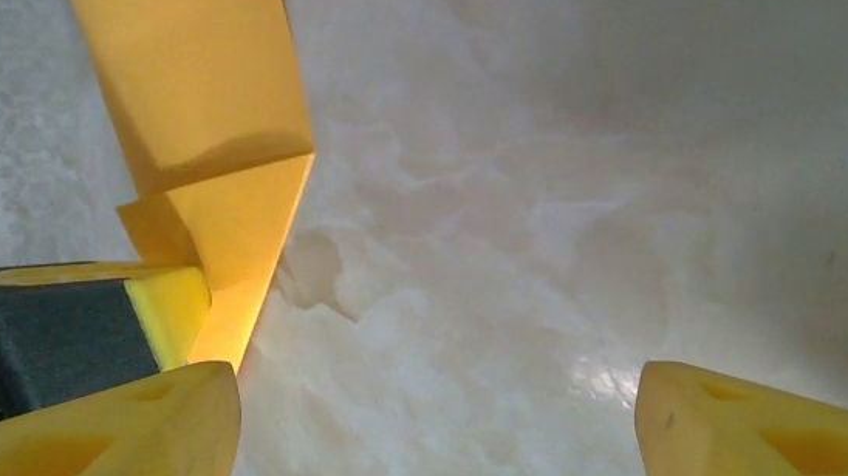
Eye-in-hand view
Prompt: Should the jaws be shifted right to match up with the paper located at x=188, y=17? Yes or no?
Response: no

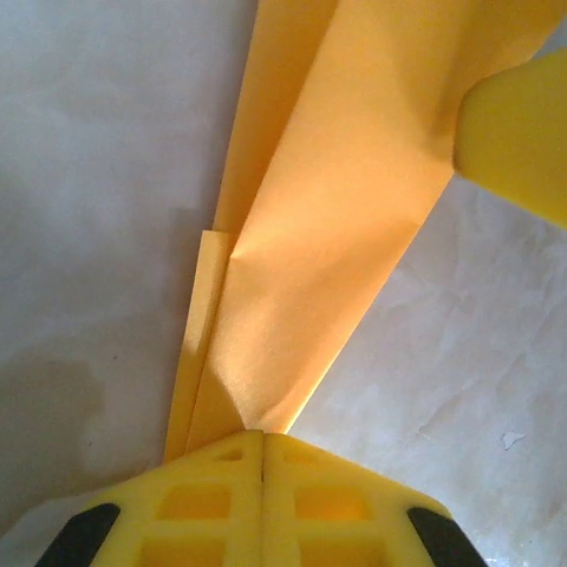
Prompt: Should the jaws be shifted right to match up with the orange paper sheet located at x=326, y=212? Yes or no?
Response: yes

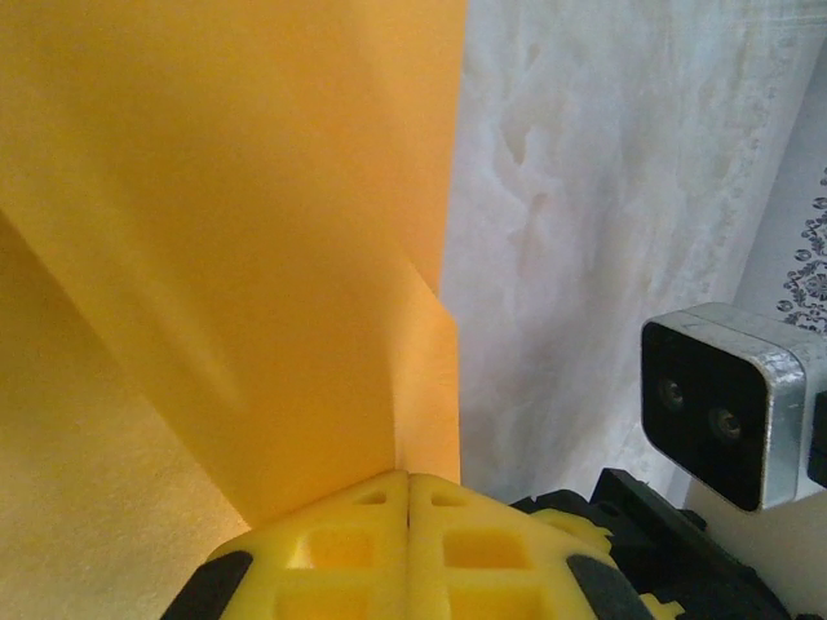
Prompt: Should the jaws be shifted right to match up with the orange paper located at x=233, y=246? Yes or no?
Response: no

